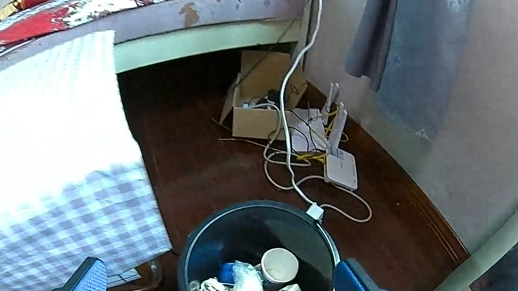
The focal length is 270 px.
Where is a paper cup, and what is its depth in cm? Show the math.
Location: (279, 265)
Edges: (260, 262), (298, 270)
Size in the image = sqrt((298 - 260)^2 + (270 - 262)^2) = 39 px
Physical size ≈ 7.2 cm
Distance = focal length * physical size / size in the image = 270 * 7.2 / 39 = 49.8 cm
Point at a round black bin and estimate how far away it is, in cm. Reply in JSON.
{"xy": [190, 262], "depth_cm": 40.2}
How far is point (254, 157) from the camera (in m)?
0.868
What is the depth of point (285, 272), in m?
0.477
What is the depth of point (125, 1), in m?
0.614
